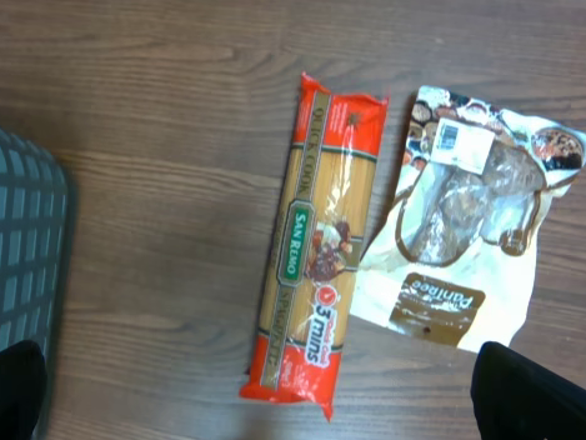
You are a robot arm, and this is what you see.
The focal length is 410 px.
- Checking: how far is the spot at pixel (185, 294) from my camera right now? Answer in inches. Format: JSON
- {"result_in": 16.3}
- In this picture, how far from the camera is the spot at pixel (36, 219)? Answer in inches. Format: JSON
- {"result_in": 12.6}
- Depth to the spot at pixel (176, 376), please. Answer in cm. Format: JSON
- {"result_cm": 41.6}
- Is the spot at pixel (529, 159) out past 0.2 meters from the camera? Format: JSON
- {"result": true}
